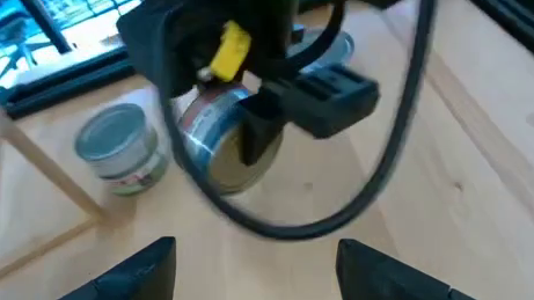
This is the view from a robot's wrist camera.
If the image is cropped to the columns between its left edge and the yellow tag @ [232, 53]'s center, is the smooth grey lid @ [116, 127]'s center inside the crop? yes
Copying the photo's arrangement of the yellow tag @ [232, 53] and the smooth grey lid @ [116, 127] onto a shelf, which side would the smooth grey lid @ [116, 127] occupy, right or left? left
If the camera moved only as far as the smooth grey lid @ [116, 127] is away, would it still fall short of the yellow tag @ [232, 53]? no
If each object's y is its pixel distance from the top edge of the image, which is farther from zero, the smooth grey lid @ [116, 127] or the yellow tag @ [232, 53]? the smooth grey lid
